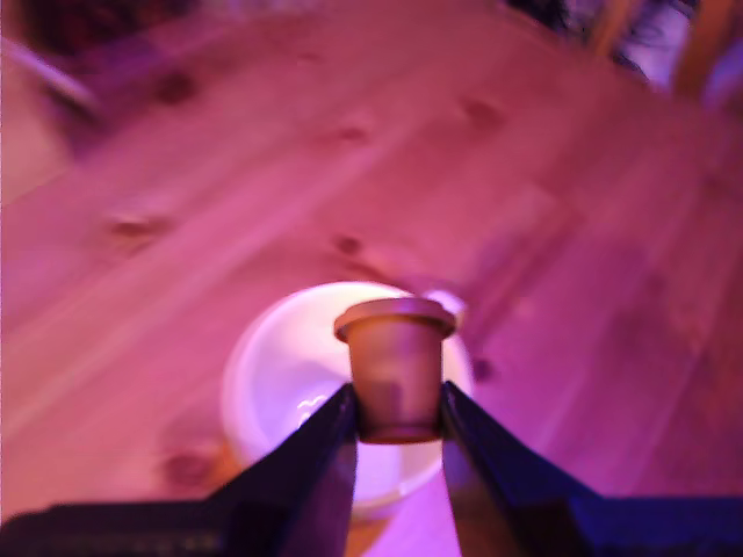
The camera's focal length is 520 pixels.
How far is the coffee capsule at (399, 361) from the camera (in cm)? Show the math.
Real span ~ 3.3 cm
Opposite edges: (392, 298), (409, 443)
Span in the image = sqrt((409 - 392)**2 + (443 - 298)**2) = 146 px
Distance = focal length * real span / span in the image = 520 * 3.3 / 146 = 11.8 cm
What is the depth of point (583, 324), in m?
0.302
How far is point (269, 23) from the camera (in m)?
0.459
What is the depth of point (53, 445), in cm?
23.4
